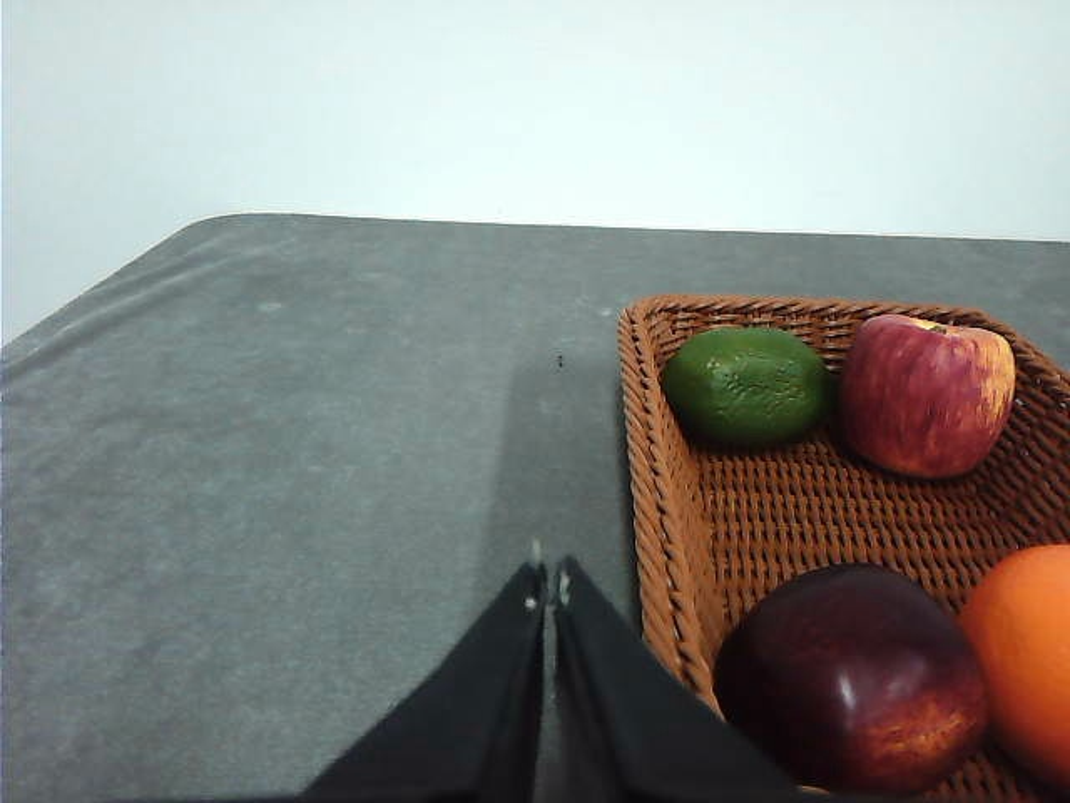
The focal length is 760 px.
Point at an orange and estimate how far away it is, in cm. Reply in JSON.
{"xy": [1015, 614], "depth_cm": 21.6}
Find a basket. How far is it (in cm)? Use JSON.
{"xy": [733, 522], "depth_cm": 32.6}
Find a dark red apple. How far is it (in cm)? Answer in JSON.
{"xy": [848, 676], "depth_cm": 19.1}
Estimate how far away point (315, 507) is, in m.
0.346
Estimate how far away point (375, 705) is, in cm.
25.5
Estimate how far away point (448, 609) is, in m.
0.294
